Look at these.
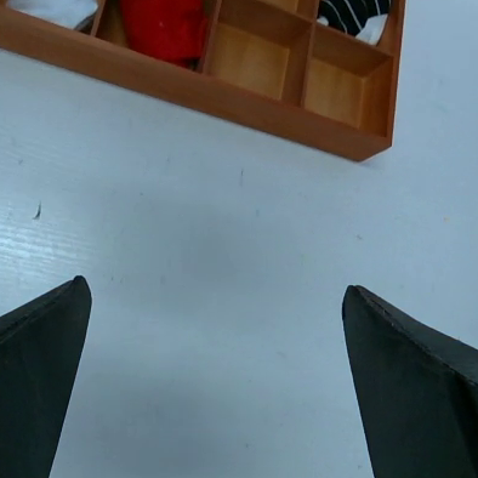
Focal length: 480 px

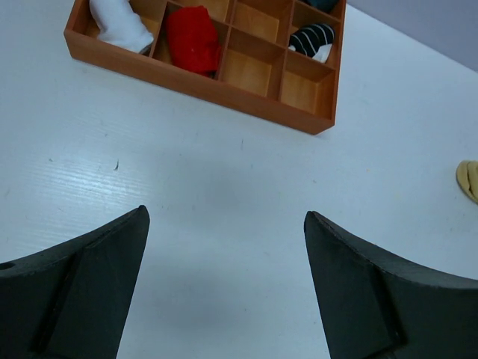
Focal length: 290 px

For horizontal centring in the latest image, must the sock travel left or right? left
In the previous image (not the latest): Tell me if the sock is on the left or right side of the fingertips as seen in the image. right
